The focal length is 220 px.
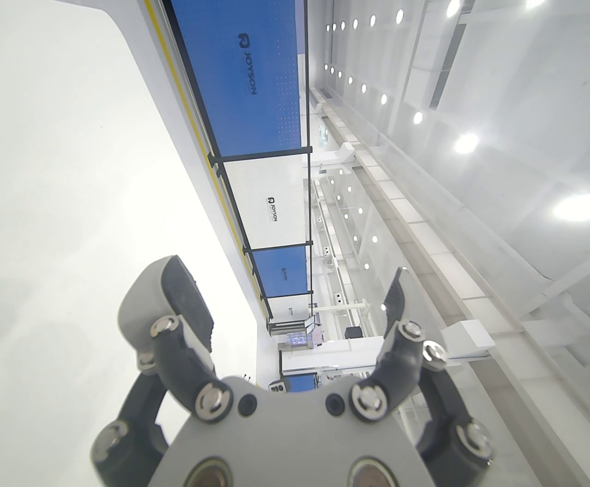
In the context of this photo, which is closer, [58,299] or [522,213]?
[58,299]

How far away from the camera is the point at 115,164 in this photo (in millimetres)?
261

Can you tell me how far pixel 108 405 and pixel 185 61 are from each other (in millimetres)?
2384

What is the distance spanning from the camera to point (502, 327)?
2606 mm

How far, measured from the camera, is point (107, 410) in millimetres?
217

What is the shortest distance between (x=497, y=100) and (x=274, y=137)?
2537mm

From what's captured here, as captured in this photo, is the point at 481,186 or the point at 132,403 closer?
the point at 132,403

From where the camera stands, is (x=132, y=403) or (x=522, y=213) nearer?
(x=132, y=403)

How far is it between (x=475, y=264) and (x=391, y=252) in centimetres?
172.5

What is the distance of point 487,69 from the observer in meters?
2.249

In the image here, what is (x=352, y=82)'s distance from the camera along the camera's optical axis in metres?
5.340

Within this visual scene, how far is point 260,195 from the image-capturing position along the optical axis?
214.4 centimetres

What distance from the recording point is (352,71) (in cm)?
521.7

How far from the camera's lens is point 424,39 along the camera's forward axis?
9.896 feet

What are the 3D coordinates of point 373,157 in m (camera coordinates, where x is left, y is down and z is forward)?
(-2.011, -2.379, 5.010)

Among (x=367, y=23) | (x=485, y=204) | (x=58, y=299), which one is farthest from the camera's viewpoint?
(x=367, y=23)

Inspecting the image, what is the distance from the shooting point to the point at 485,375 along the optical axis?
2.743 meters

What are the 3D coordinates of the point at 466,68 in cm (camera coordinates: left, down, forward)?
(-222.2, -235.9, 250.2)

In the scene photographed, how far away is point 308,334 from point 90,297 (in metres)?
4.193

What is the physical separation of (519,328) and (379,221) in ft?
10.284

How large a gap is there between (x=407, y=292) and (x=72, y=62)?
0.376 m

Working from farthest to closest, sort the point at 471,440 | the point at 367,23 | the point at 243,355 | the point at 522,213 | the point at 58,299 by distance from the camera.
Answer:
the point at 367,23
the point at 522,213
the point at 243,355
the point at 58,299
the point at 471,440

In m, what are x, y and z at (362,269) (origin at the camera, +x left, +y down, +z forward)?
(-1.959, 0.355, 5.618)
